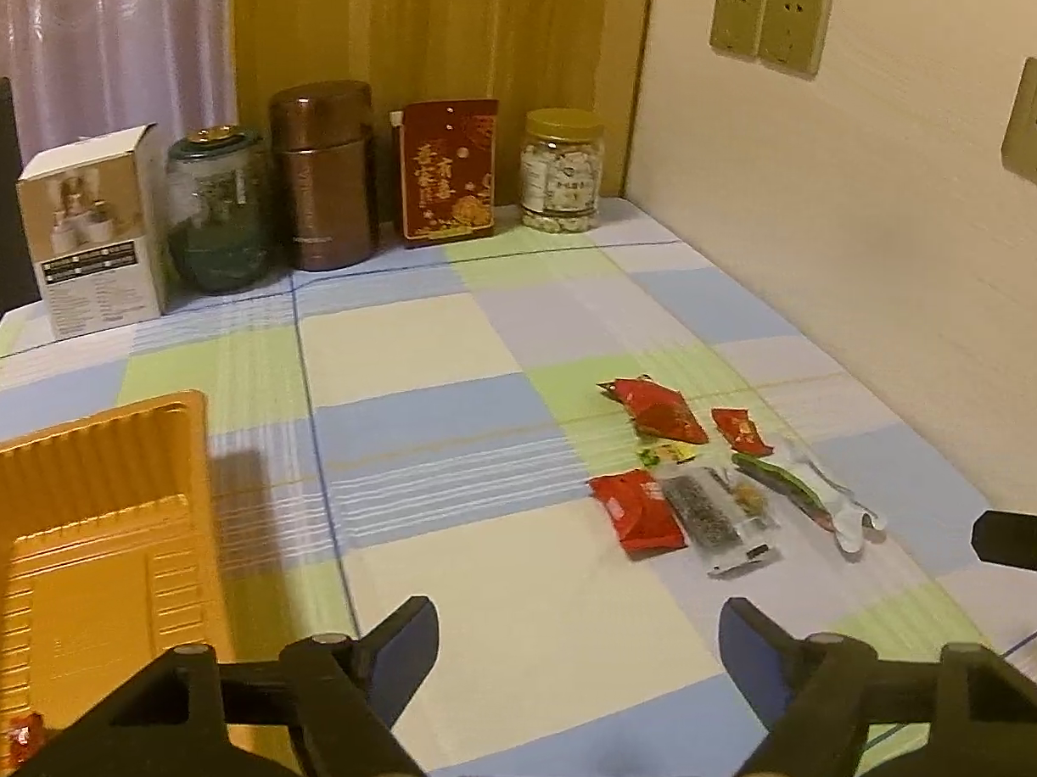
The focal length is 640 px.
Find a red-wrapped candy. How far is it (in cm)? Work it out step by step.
Location: (661, 413)
Edge pixels: (637, 429), (678, 392)
Size in pixels = sqrt((678 - 637)^2 + (429 - 392)^2) = 55 px
True size: about 4.2 cm
Distance from the camera = focal length * true size / size in pixels = 640 * 4.2 / 55 = 48.9 cm
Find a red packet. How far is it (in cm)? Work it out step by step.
Location: (641, 517)
Edge pixels: (617, 474), (659, 549)
Size in pixels = sqrt((659 - 617)^2 + (549 - 474)^2) = 86 px
True size: about 5.5 cm
Distance from the camera = focal length * true size / size in pixels = 640 * 5.5 / 86 = 40.9 cm
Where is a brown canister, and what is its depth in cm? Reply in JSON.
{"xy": [322, 122], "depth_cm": 53.4}
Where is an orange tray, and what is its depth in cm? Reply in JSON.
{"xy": [71, 562], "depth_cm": 31.5}
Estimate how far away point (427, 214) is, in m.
0.65
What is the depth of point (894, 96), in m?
0.43
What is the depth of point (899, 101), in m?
0.43
